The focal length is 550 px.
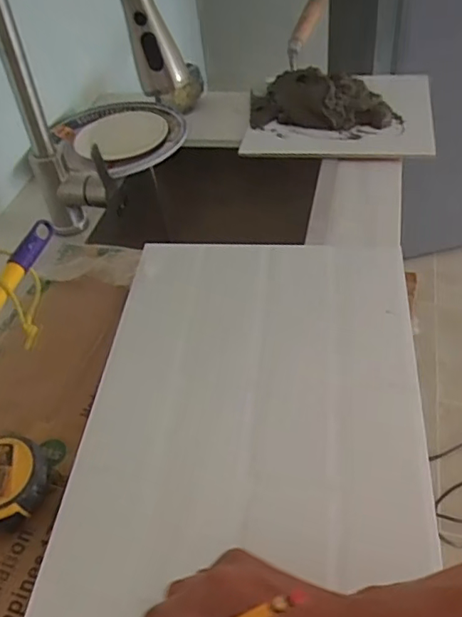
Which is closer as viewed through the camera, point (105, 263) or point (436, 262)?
point (105, 263)

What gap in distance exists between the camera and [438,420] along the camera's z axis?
161.5 centimetres

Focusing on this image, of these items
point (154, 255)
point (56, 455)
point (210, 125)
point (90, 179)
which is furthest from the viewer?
point (210, 125)

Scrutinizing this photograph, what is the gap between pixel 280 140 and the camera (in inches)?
35.78

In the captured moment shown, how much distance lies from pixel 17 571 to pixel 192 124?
82.1cm

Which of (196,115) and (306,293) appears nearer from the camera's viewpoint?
(306,293)

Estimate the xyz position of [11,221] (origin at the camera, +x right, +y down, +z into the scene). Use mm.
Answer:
(-320, -127, 810)

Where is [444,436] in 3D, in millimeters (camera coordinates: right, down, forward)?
(625, 374, 1577)

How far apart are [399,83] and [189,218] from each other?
0.459m

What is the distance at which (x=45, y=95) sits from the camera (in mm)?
1745

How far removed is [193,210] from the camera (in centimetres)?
90.2

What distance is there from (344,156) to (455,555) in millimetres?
1032

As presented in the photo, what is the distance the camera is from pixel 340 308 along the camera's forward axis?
571 millimetres

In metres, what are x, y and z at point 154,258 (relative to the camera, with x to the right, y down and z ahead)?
(-0.088, -0.057, 0.638)

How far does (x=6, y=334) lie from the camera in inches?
24.18

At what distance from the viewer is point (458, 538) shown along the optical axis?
1.350m

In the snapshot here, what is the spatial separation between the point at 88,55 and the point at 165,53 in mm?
1266

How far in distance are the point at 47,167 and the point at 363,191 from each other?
0.437 meters

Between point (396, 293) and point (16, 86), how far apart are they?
0.500 m

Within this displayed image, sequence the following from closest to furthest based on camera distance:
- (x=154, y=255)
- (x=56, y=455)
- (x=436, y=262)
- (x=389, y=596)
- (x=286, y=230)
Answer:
(x=389, y=596) → (x=56, y=455) → (x=154, y=255) → (x=286, y=230) → (x=436, y=262)

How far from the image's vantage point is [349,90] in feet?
3.146

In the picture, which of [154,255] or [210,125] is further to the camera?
[210,125]

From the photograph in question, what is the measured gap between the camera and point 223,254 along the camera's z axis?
2.068ft
